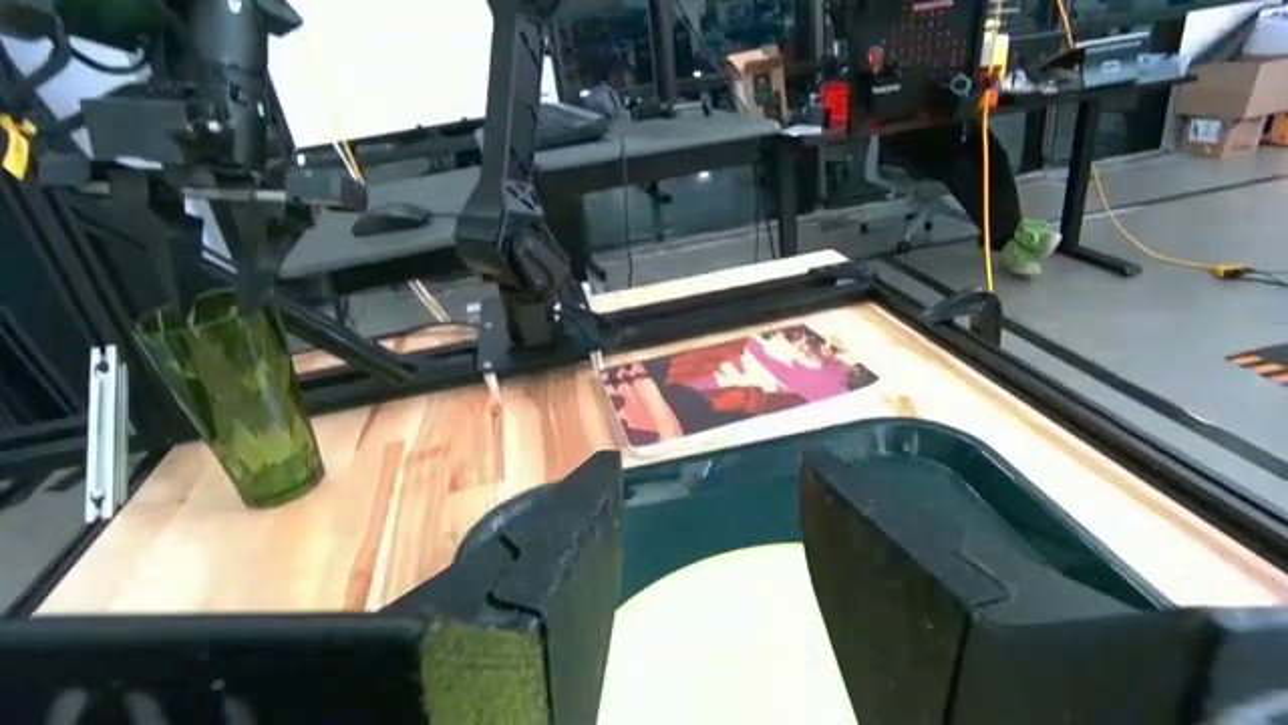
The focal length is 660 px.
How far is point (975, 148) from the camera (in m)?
2.355
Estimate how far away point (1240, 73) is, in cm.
346.8
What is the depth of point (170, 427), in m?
0.595
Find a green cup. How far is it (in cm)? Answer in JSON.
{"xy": [216, 351], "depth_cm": 45.0}
